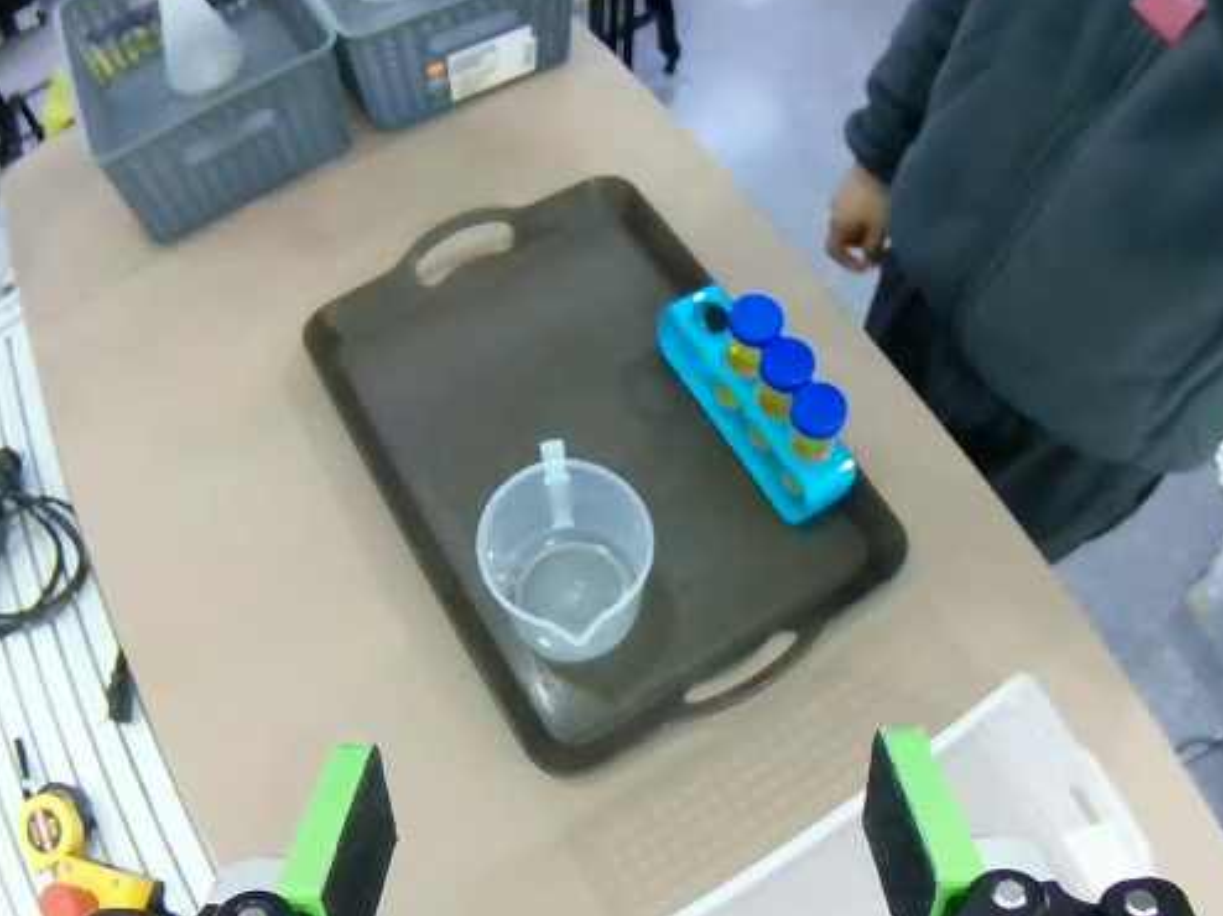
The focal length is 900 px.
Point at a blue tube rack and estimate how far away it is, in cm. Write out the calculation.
Location: (798, 486)
Edge pixels: (677, 299), (830, 503)
Size in pixels = sqrt((830 - 677)^2 + (503 - 299)^2) = 255 px
Real size: about 17.5 cm
Distance = focal length * real size / size in pixels = 900 * 17.5 / 255 = 61.8 cm
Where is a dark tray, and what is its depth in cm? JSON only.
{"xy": [511, 355], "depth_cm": 65.7}
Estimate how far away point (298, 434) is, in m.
0.636
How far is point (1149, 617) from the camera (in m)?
1.503
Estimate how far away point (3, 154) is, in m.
1.880
